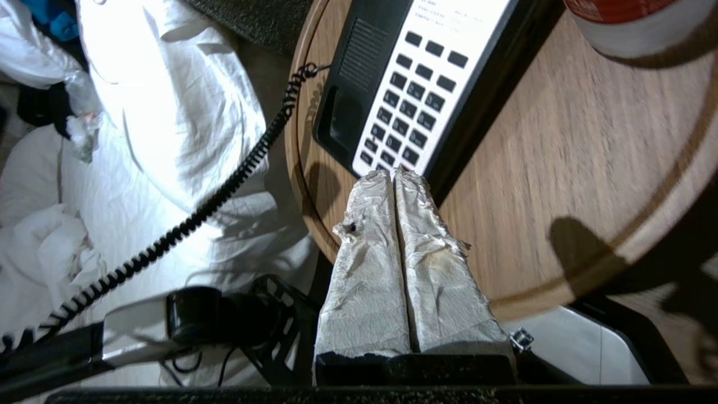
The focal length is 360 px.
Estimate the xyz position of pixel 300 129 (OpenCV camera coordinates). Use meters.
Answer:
(-0.073, -0.091, 0.442)

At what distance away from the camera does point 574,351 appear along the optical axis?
0.51 m

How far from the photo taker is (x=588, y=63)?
0.23 metres

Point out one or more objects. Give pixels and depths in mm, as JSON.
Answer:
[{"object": "keys", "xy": [412, 106], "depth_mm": 272}]

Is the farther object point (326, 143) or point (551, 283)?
point (326, 143)

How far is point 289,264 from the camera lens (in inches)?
27.53

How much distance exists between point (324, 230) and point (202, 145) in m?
0.28

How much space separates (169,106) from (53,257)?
0.91 m

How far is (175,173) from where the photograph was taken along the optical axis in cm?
56.5

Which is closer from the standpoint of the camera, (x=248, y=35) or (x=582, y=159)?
(x=582, y=159)

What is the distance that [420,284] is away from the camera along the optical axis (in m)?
0.08

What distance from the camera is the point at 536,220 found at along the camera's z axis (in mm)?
251

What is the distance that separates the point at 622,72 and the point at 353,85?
0.635ft

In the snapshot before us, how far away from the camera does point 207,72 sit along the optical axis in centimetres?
51.9

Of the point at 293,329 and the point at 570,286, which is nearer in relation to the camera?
the point at 570,286

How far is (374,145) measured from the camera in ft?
1.01

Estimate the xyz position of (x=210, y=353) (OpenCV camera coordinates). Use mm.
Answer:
(-226, 225, 545)

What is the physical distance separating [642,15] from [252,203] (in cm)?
56.6
